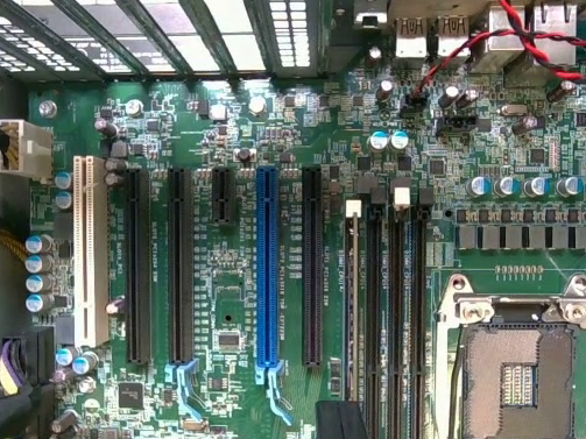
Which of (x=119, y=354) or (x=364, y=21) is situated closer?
(x=364, y=21)

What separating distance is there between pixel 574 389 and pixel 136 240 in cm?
21.5

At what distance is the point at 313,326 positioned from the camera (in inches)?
8.21

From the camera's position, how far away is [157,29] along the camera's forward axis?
0.17 m

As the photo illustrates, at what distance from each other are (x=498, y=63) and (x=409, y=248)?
0.09 metres

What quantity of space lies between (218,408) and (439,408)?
104mm

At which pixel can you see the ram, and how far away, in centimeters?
[350,307], 21.2 centimeters

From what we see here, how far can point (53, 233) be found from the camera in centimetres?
22.0

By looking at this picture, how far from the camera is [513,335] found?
20.6cm

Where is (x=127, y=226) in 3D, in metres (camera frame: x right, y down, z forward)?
(-0.075, 0.003, 0.211)

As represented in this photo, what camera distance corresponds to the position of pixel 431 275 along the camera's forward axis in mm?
211

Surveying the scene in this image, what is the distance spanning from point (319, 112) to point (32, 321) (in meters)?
0.17

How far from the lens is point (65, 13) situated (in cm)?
15.9

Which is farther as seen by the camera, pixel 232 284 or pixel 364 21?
pixel 232 284

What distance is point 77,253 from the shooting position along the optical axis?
0.20 metres

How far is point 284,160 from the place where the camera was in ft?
0.71

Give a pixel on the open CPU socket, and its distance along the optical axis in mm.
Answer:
(519, 383), 207 mm

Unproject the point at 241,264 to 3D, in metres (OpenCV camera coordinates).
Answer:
(-0.024, 0.022, 0.217)
